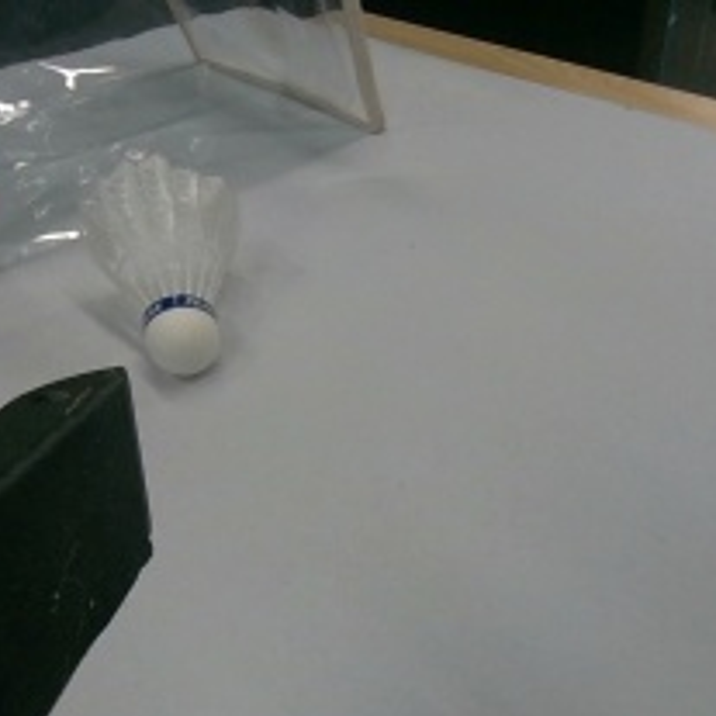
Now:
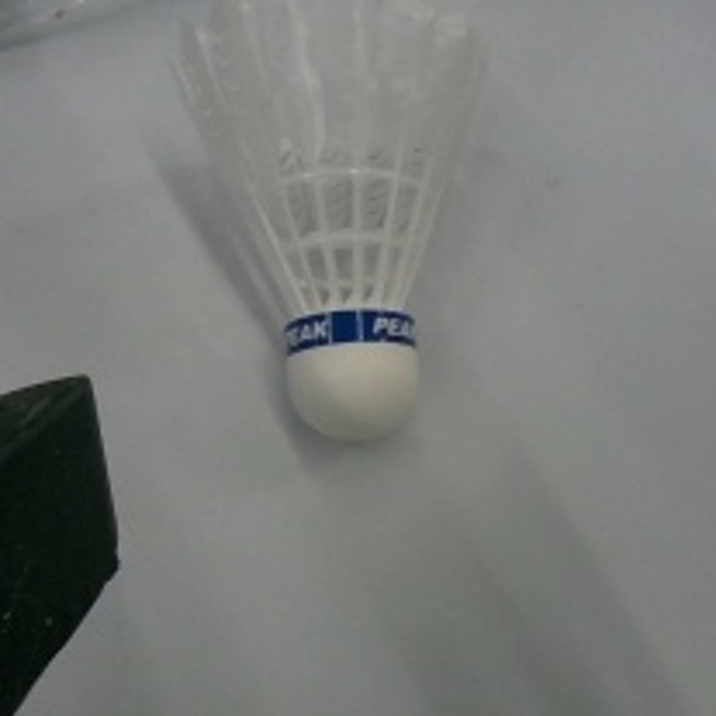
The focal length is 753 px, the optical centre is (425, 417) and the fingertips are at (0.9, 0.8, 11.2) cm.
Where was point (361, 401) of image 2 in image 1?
[185, 337]
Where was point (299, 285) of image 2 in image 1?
[147, 295]
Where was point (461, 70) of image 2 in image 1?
[220, 198]
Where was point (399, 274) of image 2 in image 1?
[201, 281]
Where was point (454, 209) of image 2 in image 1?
[245, 287]
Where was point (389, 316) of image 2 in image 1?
[195, 299]
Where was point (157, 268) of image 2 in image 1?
[77, 339]
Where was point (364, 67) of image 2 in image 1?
[166, 194]
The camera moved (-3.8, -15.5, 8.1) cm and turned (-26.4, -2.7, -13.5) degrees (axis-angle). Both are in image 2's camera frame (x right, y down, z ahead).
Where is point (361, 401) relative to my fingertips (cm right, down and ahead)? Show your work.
Match in image 1: (185, 337)
Lens distortion: small
With the camera's turn undone = (185, 337) rotated by (26.4, 2.7, 13.5) degrees = (257, -120)
Parallax in y = -120 − 401 = -521 px
Pixels from centre = -120 − 417 = -537 px
Depth = (focal length × move down − pixels from centre × move ahead) ÷ parallax = (753 × (-15.5) − (-537) × 8.1) ÷ (-521) = (-11671.5 − (-4349.7)) ÷ (-521) = -7321.8 ÷ (-521) = 14.1 cm
Right of the camera = (x − centre x) × depth ÷ focal length = (361 − 425) × 14.1 ÷ 753 = -1.2 cm
Down from the camera = (y − centre y) × depth ÷ focal length = (401 − 417) × 14.1 ÷ 753 = -0.3 cm
Offset = (right, down, depth) − fingertips = (-1.2, -0.3, 14.1) − (0.9, 0.8, 11.2) = (-2.1, -1.1, 2.9) cm
Between the fingers? no
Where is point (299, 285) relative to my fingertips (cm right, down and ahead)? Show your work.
Match in image 1: (147, 295)
Lens distortion: small
With the camera's turn undone = (147, 295) rotated by (26.4, 2.7, 13.5) degrees = (218, -192)
Parallax in y = -192 − 285 = -477 px
Pixels from centre = -192 − 417 = -609 px
Depth = (focal length × move down − pixels from centre × move ahead) ÷ parallax = (753 × (-15.5) − (-609) × 8.1) ÷ (-477) = (-11671.5 − (-4932.9)) ÷ (-477) = -6738.6 ÷ (-477) = 14.1 cm
Right of the camera = (x − centre x) × depth ÷ focal length = (299 − 425) × 14.1 ÷ 753 = -2.4 cm
Down from the camera = (y − centre y) × depth ÷ focal length = (285 − 417) × 14.1 ÷ 753 = -2.5 cm
Offset = (right, down, depth) − fingertips = (-2.4, -2.5, 14.1) − (0.9, 0.8, 11.2) = (-3.3, -3.3, 2.9) cm
Between the fingers? no
